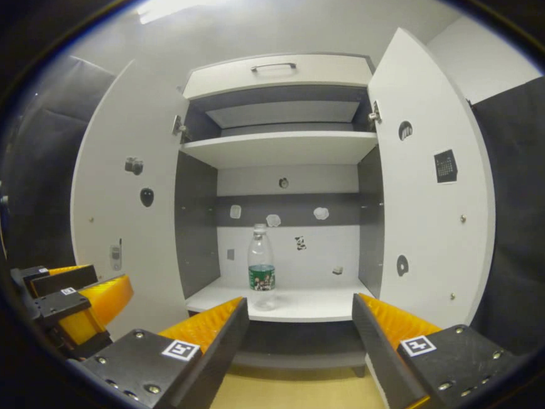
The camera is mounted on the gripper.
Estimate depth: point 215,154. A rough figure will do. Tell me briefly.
That's 541 millimeters.
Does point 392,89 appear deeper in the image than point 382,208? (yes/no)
no
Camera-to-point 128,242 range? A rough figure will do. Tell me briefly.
Maybe 274 millimeters.
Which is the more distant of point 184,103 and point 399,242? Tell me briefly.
Point 184,103 sits farther back.
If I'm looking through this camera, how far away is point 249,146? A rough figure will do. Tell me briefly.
It's roughly 498 millimeters from the lens.
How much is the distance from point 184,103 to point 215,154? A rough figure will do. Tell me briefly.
That's roughly 194 millimeters.
